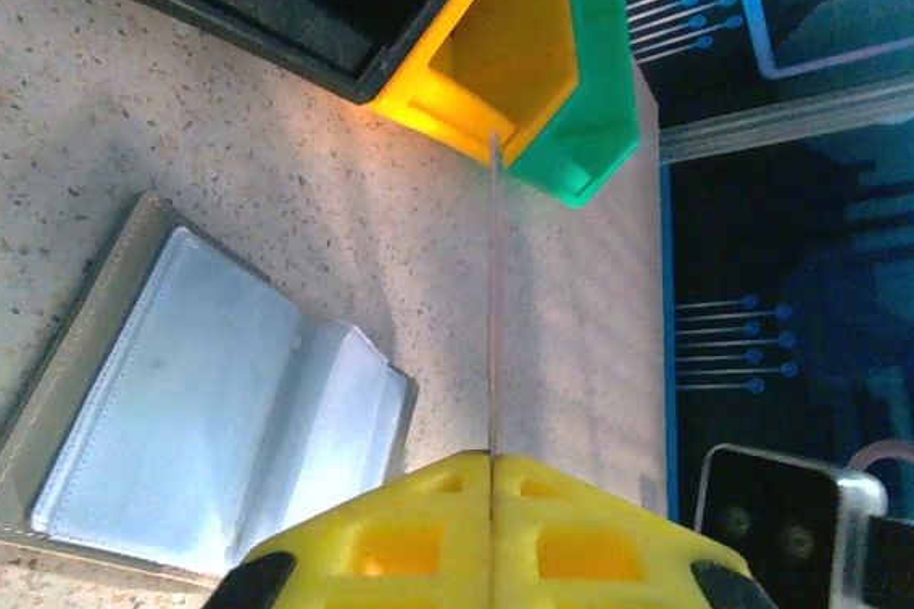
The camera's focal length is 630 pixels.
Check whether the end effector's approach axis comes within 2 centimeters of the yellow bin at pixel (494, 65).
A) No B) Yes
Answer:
B
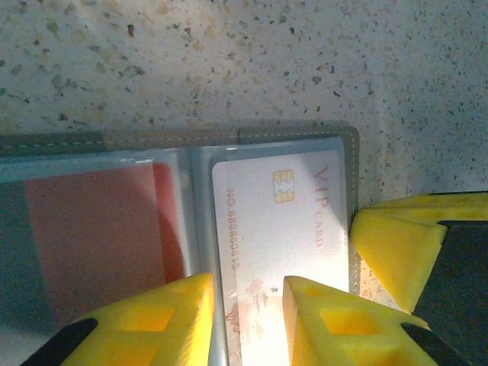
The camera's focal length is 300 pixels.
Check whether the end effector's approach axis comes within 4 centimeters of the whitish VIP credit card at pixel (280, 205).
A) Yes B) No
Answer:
A
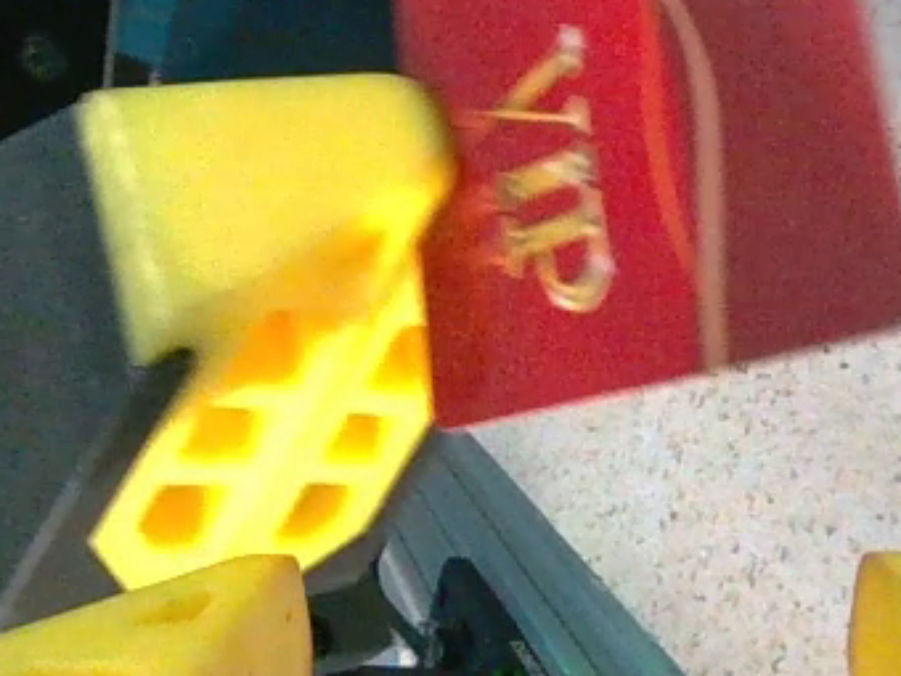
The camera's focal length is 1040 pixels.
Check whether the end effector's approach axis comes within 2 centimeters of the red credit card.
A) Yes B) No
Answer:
B
